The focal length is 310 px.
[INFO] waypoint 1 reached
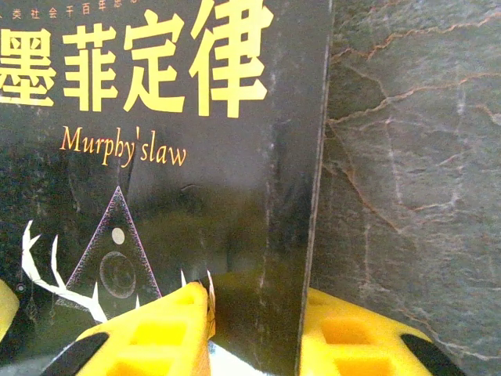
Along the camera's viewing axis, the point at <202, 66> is 8.0 centimeters out.
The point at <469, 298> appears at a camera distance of 7.7 centimeters.
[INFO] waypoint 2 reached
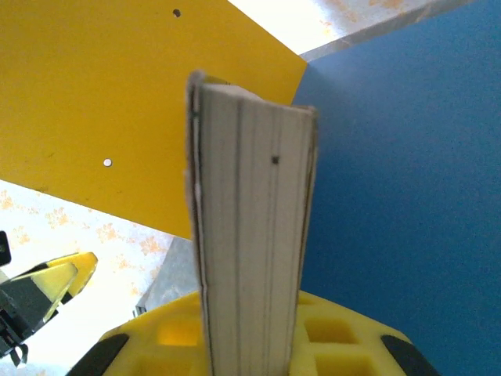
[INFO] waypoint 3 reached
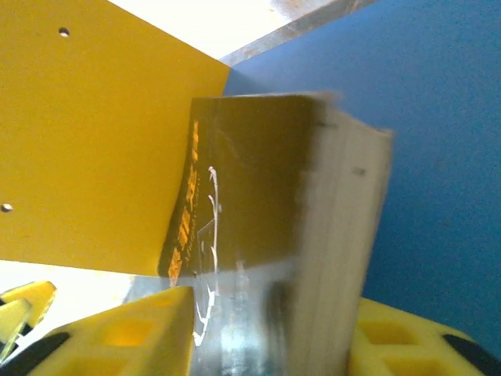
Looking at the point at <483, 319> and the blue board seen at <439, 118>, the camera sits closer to the point at <483, 319>.
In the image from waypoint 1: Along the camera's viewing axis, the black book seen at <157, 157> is 9.2 centimeters out.
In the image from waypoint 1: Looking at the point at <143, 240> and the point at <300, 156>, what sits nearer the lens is the point at <300, 156>.
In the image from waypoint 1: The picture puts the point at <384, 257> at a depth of 8.7 centimeters.
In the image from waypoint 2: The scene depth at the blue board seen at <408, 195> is 15.5 centimeters.
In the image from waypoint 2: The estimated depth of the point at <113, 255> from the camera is 85.3 centimeters.
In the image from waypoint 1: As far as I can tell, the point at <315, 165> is 6.6 centimeters from the camera.
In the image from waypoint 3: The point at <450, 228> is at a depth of 9.7 centimeters.
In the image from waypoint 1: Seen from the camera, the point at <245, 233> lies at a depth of 8.0 centimeters.
